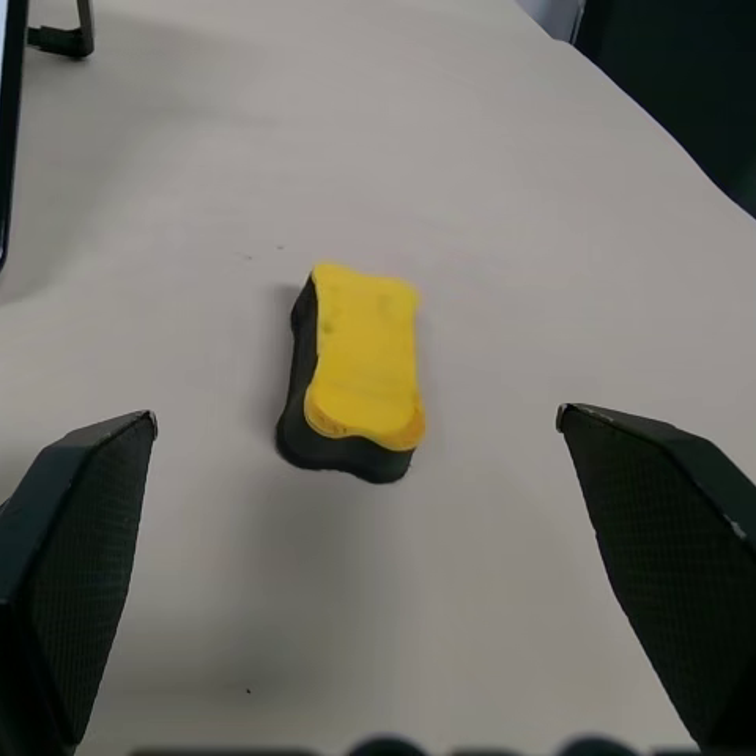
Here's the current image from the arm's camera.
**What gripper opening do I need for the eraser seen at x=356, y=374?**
3.1 cm.

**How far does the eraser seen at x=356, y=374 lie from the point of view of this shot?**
14.6 cm.

